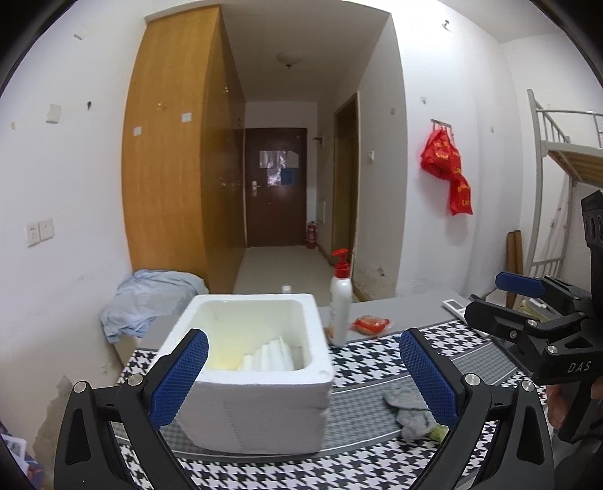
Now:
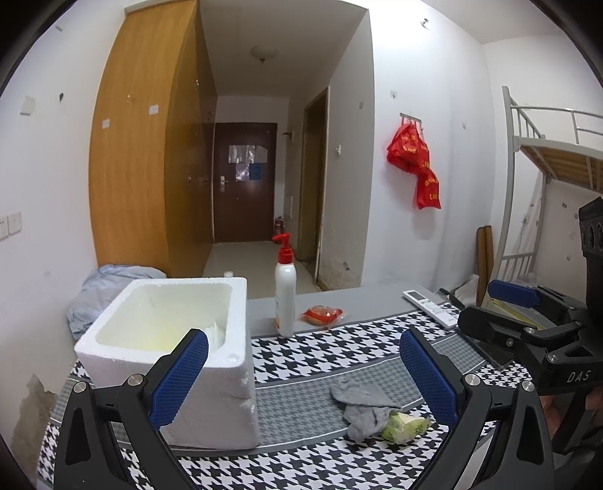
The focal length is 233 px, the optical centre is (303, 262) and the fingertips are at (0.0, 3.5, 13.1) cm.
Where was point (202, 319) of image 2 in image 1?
[268, 333]
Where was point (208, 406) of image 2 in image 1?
[288, 417]
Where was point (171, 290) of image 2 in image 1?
[237, 306]
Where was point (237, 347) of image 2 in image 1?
[325, 363]
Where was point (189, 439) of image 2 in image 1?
[256, 446]
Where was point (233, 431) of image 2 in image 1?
[304, 437]
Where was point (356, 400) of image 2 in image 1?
[408, 404]
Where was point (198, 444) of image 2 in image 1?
[265, 450]
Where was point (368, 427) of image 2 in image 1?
[420, 428]
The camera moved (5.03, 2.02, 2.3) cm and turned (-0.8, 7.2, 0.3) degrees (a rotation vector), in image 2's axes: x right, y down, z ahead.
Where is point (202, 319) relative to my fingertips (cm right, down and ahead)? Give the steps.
Match in image 1: (268, 333)
Lens distortion: too large to triangulate
Depth by eye ~ 30.7 cm
Right of the camera ~ -14.5 cm
Down from the camera ~ 8.4 cm
Offset = (right, down, depth) - fingertips = (-14.5, 8.4, 30.7) - (0.0, 3.5, 13.1) = (-14.5, 4.9, 17.6) cm
Between the fingers? no
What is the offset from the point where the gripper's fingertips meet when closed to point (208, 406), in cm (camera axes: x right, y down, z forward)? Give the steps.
Match in image 1: (288, 417)
Lens distortion: too large to triangulate
Depth by eye ~ 17.0 cm
Right of the camera ~ -8.7 cm
Down from the camera ~ 13.3 cm
Offset = (right, down, depth) - fingertips = (-8.7, 13.3, 17.0) - (0.0, 3.5, 13.1) = (-8.7, 9.8, 3.9) cm
Between the fingers? no
